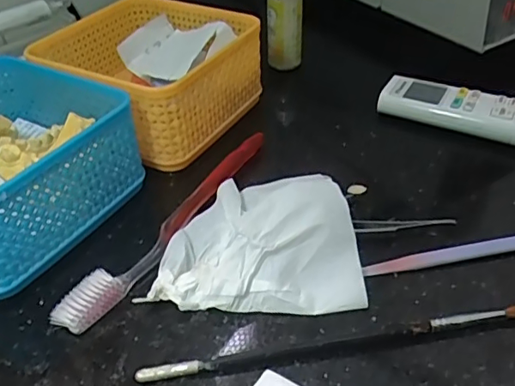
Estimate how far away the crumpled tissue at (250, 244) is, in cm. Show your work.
Edges: (132, 301), (367, 301)
Physical span parallel to the image plane ≈ 12.8 cm
Apparent span = 367 − 132 = 235 px
Focal length ≈ 540 px
Depth = focal length × physical span / apparent span = 540 × 12.8 / 235 = 29.4 cm
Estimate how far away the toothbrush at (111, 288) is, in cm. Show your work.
Edges: (50, 323), (263, 137)
Physical span parallel to the image plane ≈ 17.0 cm
Apparent span = √((263 − 50)² + (323 − 137)²) = 283 px
Depth = focal length × physical span / apparent span = 540 × 17.0 / 283 = 32.4 cm
